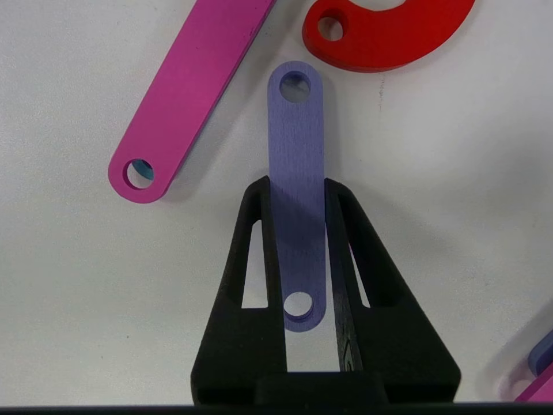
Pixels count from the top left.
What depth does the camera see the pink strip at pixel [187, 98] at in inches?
4.5
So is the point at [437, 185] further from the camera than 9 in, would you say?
Nope
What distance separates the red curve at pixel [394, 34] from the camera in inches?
4.7
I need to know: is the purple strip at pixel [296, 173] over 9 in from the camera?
Nope
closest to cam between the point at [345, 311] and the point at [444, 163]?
point at [345, 311]
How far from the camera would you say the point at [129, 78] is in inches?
4.8
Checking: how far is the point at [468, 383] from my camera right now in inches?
5.8
